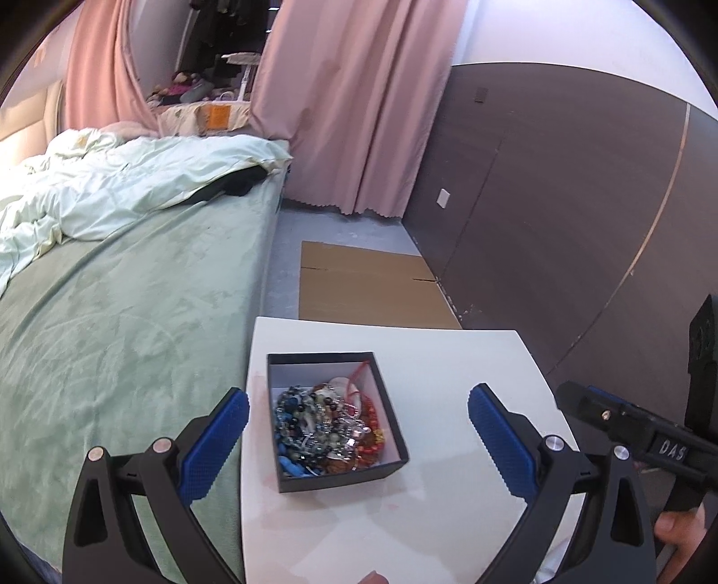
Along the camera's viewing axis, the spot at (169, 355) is 268 millimeters out.
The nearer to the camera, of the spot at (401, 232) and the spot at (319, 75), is the spot at (319, 75).
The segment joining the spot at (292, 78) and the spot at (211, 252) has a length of 1241 millimeters.
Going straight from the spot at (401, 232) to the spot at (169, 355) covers 1698 millimeters.
